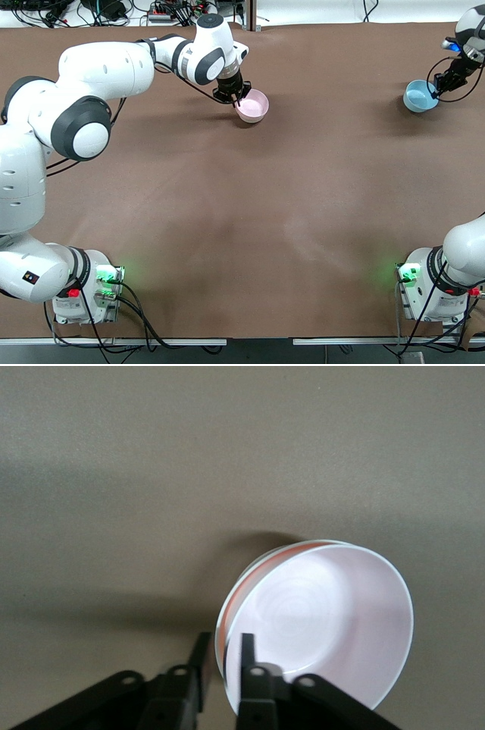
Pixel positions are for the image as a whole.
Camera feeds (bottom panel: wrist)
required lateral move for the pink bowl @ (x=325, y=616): right
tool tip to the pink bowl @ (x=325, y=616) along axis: 30 mm
